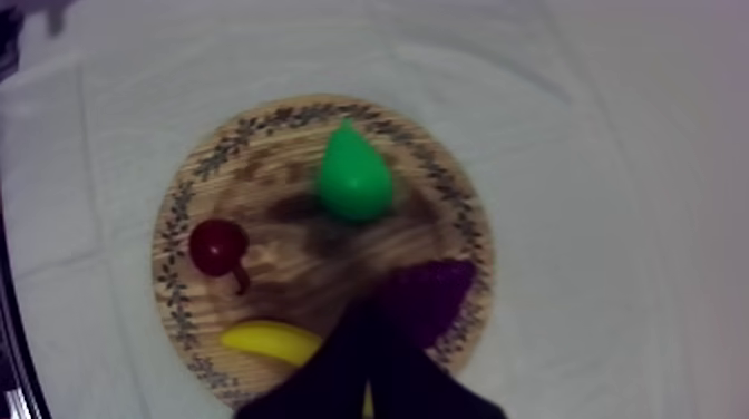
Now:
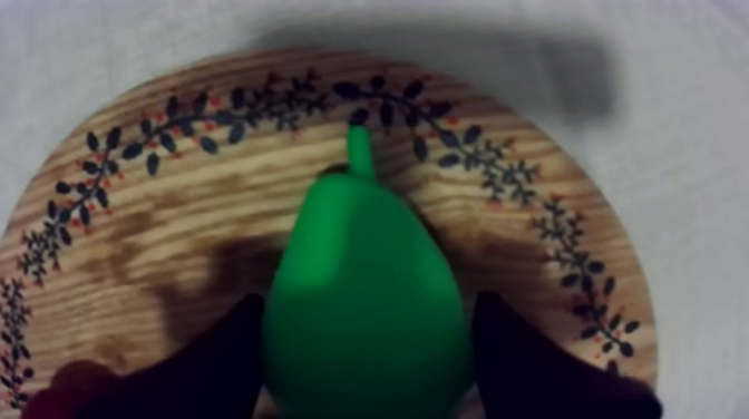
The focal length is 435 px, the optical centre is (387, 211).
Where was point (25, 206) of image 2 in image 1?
[202, 147]
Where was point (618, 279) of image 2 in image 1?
[455, 176]
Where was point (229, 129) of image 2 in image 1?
[300, 120]
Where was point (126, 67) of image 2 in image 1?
[255, 97]
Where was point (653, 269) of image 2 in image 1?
[476, 177]
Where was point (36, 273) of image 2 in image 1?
[204, 176]
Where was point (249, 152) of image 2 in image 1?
[308, 128]
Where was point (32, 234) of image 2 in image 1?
[205, 158]
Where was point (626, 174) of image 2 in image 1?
[455, 138]
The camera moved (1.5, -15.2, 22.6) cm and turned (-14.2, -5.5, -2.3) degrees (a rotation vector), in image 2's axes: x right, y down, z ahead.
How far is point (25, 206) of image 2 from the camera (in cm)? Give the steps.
In image 1: (202, 147)
Lens distortion: too large to triangulate
Depth ≈ 12.8 cm
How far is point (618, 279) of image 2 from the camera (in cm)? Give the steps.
In image 1: (455, 176)
Lens distortion: too large to triangulate
Depth ≈ 14.6 cm
